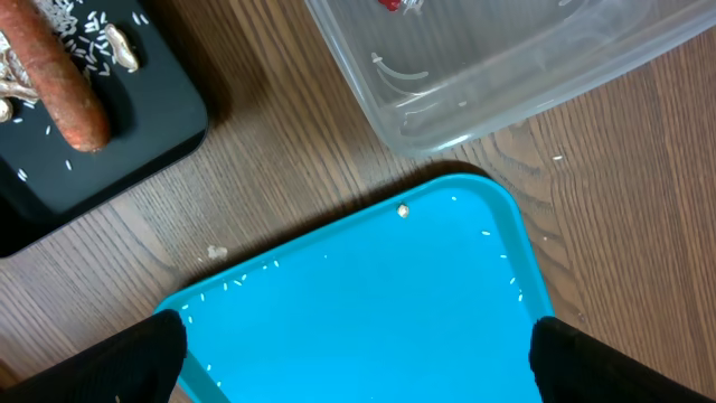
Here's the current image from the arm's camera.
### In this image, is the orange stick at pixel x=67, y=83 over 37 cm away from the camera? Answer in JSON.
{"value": false}

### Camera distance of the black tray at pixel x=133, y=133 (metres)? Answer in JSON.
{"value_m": 0.246}

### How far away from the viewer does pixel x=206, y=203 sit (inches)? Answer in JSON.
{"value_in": 10.5}

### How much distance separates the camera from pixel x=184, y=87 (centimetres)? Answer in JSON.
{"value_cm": 23.7}

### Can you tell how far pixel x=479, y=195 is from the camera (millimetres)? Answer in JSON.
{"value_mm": 266}

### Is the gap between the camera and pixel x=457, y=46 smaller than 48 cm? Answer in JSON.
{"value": true}

